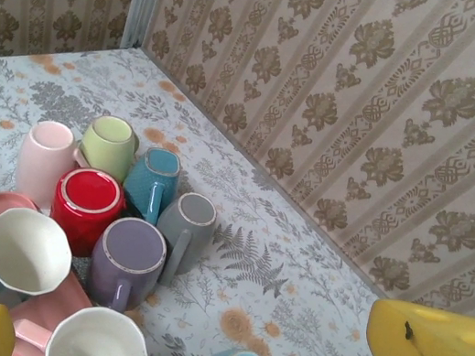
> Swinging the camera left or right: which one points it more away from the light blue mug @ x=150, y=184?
right
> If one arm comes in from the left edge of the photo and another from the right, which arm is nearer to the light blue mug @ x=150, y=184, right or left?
left
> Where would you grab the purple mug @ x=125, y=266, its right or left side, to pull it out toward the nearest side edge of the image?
left
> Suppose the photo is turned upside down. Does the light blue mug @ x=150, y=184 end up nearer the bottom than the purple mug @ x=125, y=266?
yes
